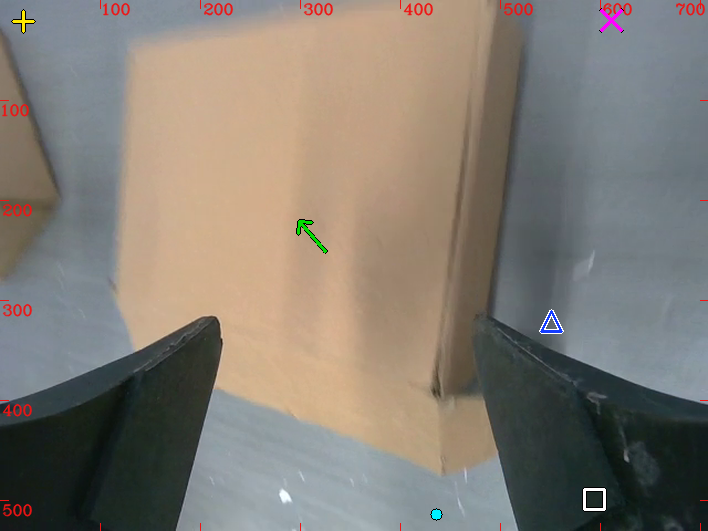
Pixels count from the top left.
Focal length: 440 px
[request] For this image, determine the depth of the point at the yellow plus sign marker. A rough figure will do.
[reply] About 52 centimeters from the camera.
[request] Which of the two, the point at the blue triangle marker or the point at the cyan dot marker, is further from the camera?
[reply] Farther: the point at the cyan dot marker
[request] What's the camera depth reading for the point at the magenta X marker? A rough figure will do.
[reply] 22 centimeters, roughly.
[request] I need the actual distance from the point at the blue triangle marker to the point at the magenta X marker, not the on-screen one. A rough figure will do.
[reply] Somewhere around 16 centimeters.
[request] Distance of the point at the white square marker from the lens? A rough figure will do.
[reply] 8 centimeters.
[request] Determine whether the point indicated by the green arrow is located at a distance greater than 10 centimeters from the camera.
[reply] Yes.
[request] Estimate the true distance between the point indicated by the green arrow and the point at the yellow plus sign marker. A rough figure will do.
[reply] Approximately 53 centimeters.
